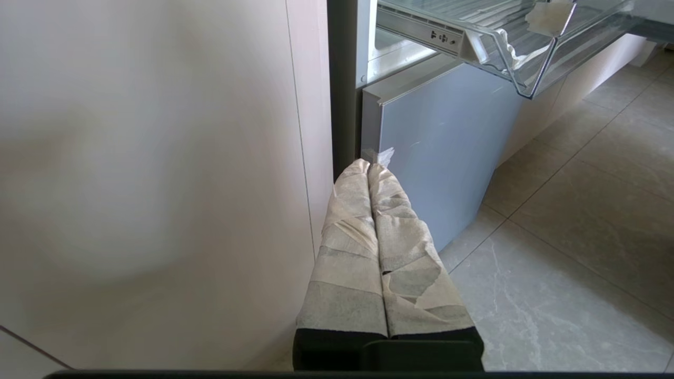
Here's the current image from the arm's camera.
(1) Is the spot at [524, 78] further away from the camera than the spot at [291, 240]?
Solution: No
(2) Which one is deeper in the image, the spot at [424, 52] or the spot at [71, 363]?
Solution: spot at [424, 52]
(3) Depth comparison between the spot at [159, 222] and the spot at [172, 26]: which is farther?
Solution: spot at [159, 222]
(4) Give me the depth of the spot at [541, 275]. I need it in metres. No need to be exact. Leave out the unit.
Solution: 1.20
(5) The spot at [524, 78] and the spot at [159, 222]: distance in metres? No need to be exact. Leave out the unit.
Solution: 0.53
